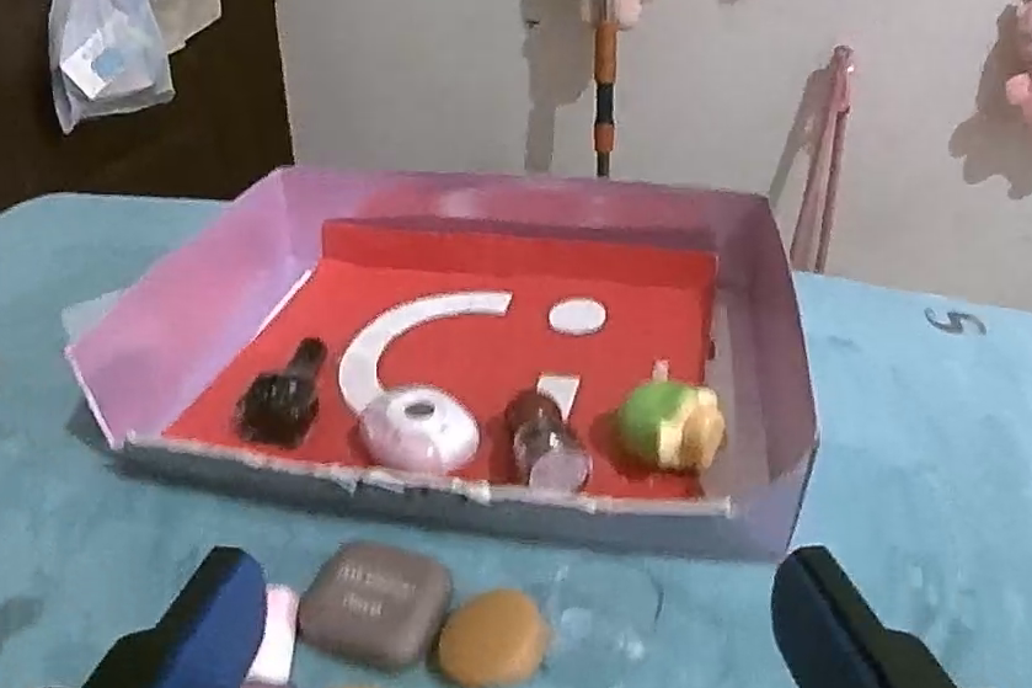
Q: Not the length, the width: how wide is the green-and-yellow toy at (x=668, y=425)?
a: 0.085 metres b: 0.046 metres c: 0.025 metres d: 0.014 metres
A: b
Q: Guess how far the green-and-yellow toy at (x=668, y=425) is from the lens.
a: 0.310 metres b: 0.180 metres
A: a
